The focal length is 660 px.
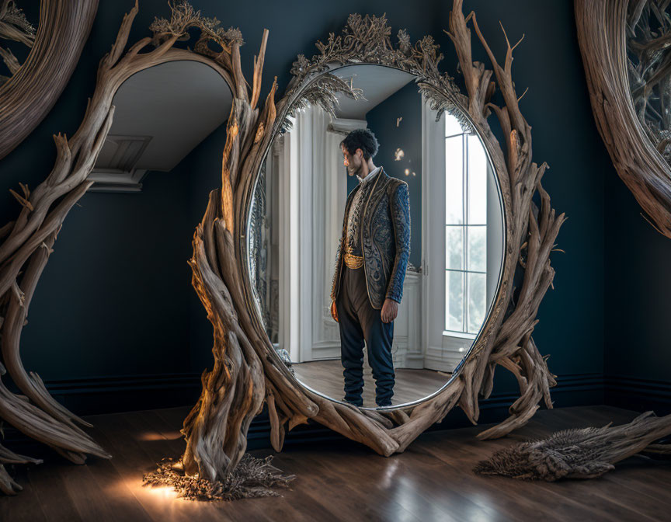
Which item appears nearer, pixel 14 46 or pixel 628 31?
pixel 14 46

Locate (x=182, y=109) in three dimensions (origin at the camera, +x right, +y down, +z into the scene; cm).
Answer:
(-58, -58, 252)

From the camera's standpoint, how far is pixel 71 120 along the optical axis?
242 centimetres

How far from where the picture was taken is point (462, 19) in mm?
2887

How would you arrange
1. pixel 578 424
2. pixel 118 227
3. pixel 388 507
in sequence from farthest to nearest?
pixel 578 424
pixel 118 227
pixel 388 507

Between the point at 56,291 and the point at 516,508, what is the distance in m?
1.80

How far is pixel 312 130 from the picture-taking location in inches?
102

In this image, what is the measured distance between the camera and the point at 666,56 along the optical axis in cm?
314

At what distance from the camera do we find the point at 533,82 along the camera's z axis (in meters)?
3.20

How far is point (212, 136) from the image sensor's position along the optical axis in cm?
254

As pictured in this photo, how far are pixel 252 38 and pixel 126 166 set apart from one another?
0.71 meters

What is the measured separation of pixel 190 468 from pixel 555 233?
191 centimetres

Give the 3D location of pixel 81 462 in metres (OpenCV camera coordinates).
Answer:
(-0.92, 0.73, 2.37)

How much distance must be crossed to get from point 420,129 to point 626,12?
121 cm

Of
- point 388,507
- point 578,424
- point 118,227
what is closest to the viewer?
point 388,507

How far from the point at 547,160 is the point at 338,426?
1669 mm

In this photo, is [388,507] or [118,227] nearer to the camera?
[388,507]

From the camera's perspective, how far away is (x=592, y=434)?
8.43 feet

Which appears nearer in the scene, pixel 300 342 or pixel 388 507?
pixel 388 507

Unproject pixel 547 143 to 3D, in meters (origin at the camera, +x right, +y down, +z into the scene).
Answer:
(1.04, -0.58, 3.23)

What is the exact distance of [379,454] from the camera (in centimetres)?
263

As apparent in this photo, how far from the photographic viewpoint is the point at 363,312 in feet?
8.78

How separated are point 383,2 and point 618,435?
2039mm
